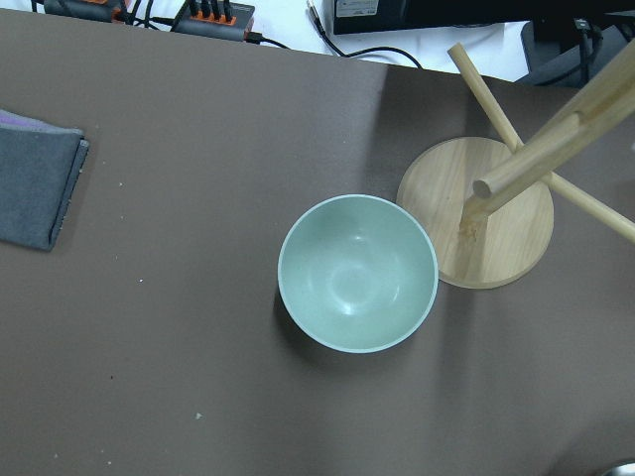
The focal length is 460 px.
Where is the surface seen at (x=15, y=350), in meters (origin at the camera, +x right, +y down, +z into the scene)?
(-0.287, 0.108, 0.433)

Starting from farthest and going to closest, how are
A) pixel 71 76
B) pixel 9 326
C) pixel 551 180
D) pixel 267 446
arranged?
pixel 71 76, pixel 9 326, pixel 267 446, pixel 551 180

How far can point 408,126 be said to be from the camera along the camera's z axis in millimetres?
473

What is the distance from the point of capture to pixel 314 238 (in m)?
0.415

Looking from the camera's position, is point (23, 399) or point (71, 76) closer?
point (23, 399)

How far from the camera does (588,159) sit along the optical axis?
1.517 ft

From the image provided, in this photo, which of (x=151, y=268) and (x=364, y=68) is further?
(x=364, y=68)

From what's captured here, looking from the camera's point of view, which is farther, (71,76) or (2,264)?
(71,76)

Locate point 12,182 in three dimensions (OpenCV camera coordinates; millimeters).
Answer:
(-307, -54, 459)

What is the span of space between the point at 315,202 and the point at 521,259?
0.203 metres

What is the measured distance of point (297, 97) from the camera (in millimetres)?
482

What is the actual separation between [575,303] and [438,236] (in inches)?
5.64

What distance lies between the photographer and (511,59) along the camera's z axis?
59.6 cm

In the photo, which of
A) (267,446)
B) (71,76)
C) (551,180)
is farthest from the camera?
(71,76)

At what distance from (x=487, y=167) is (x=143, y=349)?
37.4cm

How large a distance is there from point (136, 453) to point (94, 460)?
0.038 metres

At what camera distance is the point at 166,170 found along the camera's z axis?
1.537ft

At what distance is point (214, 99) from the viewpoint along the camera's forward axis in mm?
484

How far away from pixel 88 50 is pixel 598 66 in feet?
1.909

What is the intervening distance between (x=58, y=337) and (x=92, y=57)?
0.298 metres

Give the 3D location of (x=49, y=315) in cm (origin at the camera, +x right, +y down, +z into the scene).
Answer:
(-25.9, 7.6, 43.9)

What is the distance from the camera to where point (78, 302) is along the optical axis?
0.441m

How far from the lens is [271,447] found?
1.346 feet
